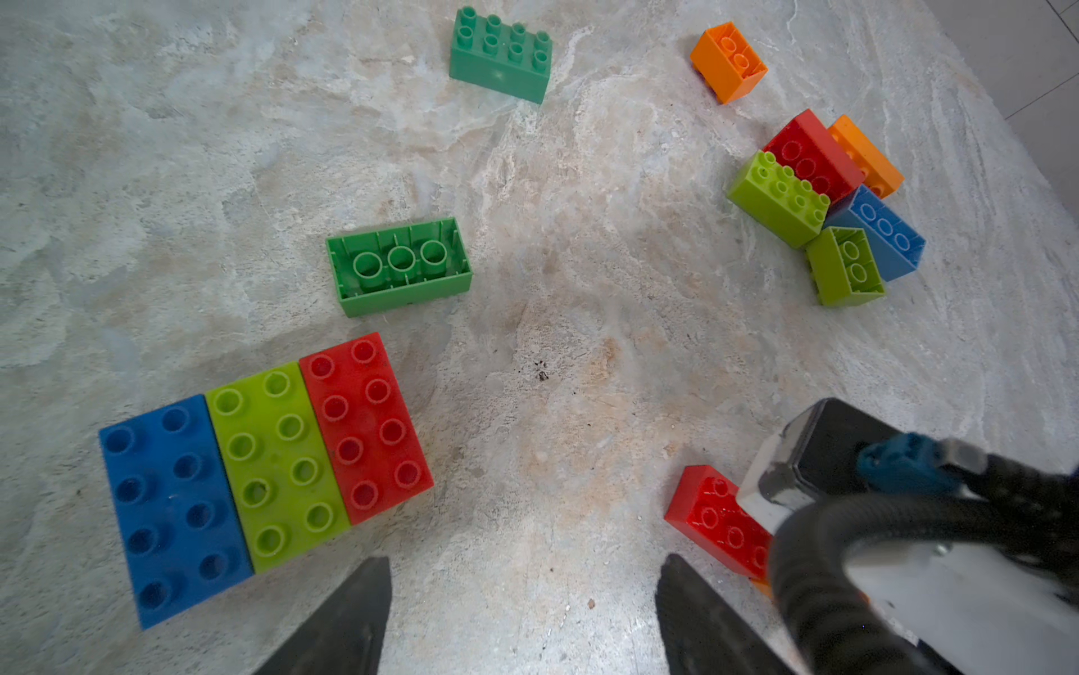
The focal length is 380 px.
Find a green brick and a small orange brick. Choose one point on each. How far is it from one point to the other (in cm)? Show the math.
Green brick: pixel (286, 495), depth ≈ 13.1 cm
Small orange brick: pixel (732, 68), depth ≈ 27.5 cm
Difference across the image ≈ 33.5 cm
Depth difference = 27.5 - 13.1 = 14.4 cm
Total distance = √(difference across the image² + depth difference²) = √(33.5² + 14.4²) = 36.5 cm
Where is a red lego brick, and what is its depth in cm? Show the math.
Location: (361, 411)
Edge pixels: (336, 346), (393, 506)
Apparent size = √((393 - 336)² + (506 - 346)²) = 170 px
Physical size ≈ 6.1 cm
Depth = focal length × physical size / apparent size = 380 × 6.1 / 170 = 13.6 cm
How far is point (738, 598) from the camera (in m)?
0.194
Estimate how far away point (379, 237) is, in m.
0.182
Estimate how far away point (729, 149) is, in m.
0.285
